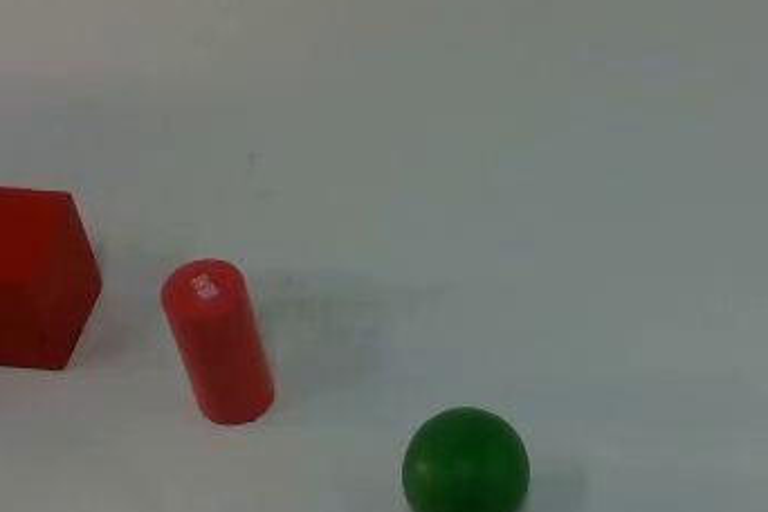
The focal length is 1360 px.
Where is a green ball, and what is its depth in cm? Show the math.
Position in the image: (468, 463)
Edge pixels: (403, 471), (528, 471)
Size in pixels = 528 - 403 = 125 px
Real size ≈ 4.2 cm
Depth = focal length * real size / size in pixels = 1360 * 4.2 / 125 = 45.7 cm
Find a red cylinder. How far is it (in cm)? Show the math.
Position in the image: (203, 295)
Edge pixels: (180, 353), (256, 331)
Size in pixels = sqrt((256 - 180)^2 + (353 - 331)^2) = 79 px
Real size ≈ 2.7 cm
Depth = focal length * real size / size in pixels = 1360 * 2.7 / 79 = 46.5 cm
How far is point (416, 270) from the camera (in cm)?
56.0
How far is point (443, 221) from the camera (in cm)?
58.0
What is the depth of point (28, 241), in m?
0.503
